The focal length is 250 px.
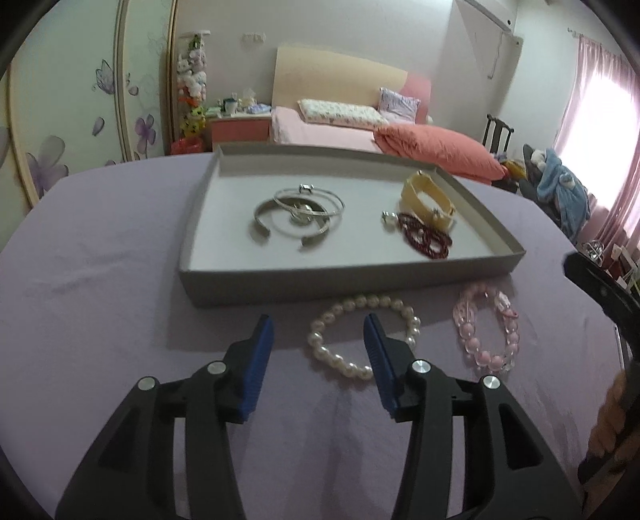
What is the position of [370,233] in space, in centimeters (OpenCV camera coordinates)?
(4.8, -2.7, 23.0)

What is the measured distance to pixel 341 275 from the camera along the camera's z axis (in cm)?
15.0

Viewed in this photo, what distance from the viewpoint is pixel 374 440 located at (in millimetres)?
106

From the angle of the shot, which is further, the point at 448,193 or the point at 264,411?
the point at 448,193

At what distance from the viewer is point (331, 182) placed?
292 millimetres

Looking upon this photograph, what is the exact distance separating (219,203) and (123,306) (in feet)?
0.452

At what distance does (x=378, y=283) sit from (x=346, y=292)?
23 mm

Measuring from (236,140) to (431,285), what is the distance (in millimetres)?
1846

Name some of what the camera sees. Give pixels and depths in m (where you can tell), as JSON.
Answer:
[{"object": "grey tray", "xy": [352, 280], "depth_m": 0.156}, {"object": "pearl bracelet", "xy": [362, 340]}, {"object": "bed", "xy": [332, 134], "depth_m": 1.400}]

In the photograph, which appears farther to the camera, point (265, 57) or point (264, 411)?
point (265, 57)

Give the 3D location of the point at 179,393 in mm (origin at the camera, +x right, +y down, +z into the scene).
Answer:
(-48, 45, 65)

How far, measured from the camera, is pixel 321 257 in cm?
19.6

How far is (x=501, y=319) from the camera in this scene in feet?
0.578

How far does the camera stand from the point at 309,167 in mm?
298

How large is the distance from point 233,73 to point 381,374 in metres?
2.214

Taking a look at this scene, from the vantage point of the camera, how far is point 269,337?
0.357 ft

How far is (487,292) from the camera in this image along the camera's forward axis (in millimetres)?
193

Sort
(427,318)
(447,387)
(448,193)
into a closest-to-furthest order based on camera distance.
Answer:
(447,387) < (427,318) < (448,193)
